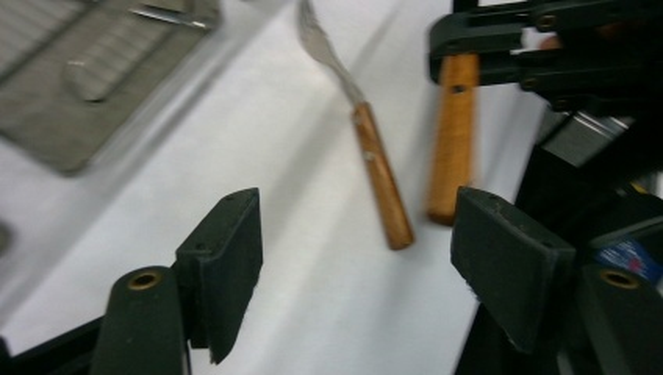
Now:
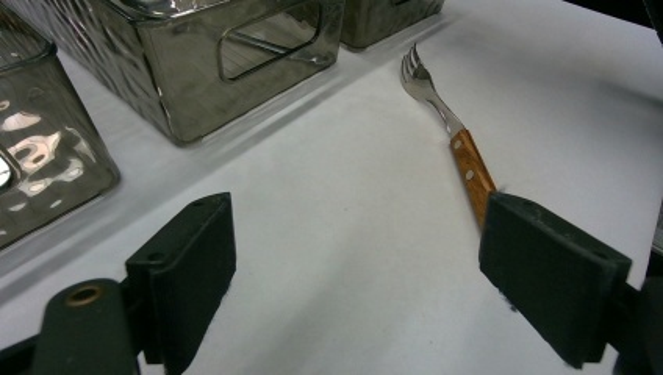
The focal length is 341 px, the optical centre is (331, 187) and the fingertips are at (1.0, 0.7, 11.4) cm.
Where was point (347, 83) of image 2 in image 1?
[240, 49]
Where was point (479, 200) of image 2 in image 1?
[378, 182]
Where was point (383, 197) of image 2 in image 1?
[291, 192]
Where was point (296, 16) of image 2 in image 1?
out of view
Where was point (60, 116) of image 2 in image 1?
out of view
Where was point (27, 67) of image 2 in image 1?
out of view
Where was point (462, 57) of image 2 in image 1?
out of view
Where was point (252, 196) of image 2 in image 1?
[160, 218]
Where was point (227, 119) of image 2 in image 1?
[111, 129]
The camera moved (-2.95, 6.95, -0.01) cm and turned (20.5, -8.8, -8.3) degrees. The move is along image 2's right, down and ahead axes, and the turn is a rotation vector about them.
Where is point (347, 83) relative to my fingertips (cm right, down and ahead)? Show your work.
In image 1: (240, 49)
Lens distortion: small
With the camera's turn undone = (240, 49) rotated by (-20.5, 8.8, 8.3) degrees = (310, 173)
Parallax in y = 173 - 83 = 90 px
Pixels from centre = 173 - 187 = -14 px
Depth = (focal length * move down - pixels from centre * move ahead) / parallax = (341 * 6.95 - (-14) * (-0.01)) / 90 = (2369.95 - 0.14) / 90 = 2369.81 / 90 = 26.3 cm
Right of the camera = (x - centre x) * depth / focal length = (347 - 331) * 26.3 / 341 = 1.2 cm
Down from the camera = (y - centre y) * depth / focal length = (83 - 187) * 26.3 / 341 = -8.0 cm
From the fingertips = (right, down, depth) - fingertips = (1.2, -8.0, 26.3) - (1.0, 0.7, 11.4) = (0.2, -8.7, 14.9) cm
Between the fingers? no
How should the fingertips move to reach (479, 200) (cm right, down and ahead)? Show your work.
In image 1: (378, 182)
Lens distortion: small
With the camera's turn undone = (378, 182) rotated by (-20.5, 8.8, 8.3) degrees = (429, 323)
Parallax in y = 323 - 200 = 123 px
Pixels from centre = 323 - 187 = 136 px
Depth = (focal length * move down - pixels from centre * move ahead) / parallax = (341 * 6.95 - 136 * (-0.01)) / 123 = (2369.95 - (-1.36)) / 123 = 2371.31 / 123 = 19.3 cm
Right of the camera = (x - centre x) * depth / focal length = (479 - 331) * 19.3 / 341 = 8.4 cm
Down from the camera = (y - centre y) * depth / focal length = (200 - 187) * 19.3 / 341 = 0.7 cm
From the fingertips = (right, down, depth) - fingertips = (8.4, 0.7, 19.3) - (1.0, 0.7, 11.4) = (7.4, 0.0, 7.9) cm
Between the fingers? no
